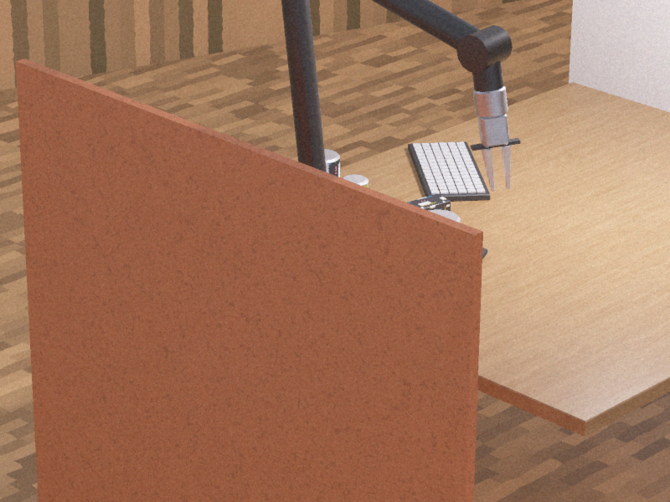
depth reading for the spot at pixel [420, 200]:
4.7 m
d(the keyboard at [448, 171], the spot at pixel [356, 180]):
0.4 m
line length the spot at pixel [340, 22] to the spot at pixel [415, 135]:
1.0 m
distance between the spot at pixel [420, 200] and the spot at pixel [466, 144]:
0.4 m
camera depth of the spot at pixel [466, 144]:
5.0 m
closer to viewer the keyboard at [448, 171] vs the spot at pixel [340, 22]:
The keyboard at [448, 171]
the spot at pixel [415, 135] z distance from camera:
6.9 m
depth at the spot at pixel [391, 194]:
4.8 m
